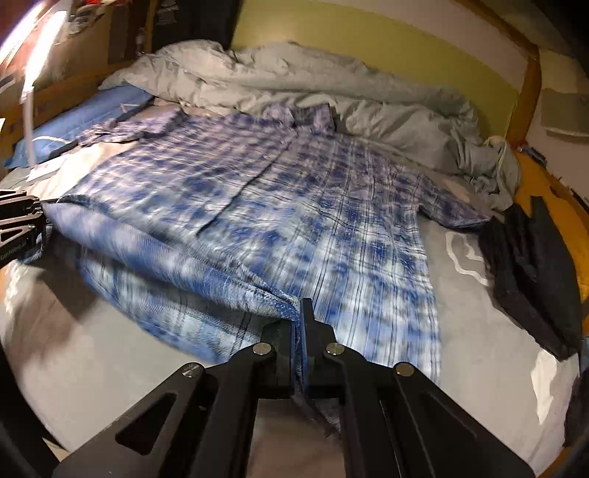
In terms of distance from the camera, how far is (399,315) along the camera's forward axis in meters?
0.199

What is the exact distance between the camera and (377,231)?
287 millimetres

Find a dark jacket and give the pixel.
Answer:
(534, 265)

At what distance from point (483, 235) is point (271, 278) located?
391mm

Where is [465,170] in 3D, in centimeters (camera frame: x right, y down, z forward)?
(60.9, -26.5, 59.4)

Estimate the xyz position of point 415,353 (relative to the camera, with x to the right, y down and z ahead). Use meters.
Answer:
(0.110, 0.098, 0.167)

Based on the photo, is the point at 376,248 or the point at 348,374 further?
the point at 376,248

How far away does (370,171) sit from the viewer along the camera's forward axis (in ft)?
1.440

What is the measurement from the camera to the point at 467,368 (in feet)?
0.531

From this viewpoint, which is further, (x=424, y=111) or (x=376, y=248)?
(x=424, y=111)

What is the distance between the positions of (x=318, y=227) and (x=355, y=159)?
11.22 inches

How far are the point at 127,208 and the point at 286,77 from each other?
0.575m

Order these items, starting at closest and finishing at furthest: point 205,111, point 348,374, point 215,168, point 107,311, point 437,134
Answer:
point 348,374, point 107,311, point 215,168, point 437,134, point 205,111

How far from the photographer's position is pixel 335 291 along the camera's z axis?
0.213 meters

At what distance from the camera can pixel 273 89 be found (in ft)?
1.889

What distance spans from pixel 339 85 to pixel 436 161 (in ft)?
1.228

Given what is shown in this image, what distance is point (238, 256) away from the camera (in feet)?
0.734

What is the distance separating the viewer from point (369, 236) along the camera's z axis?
278 mm
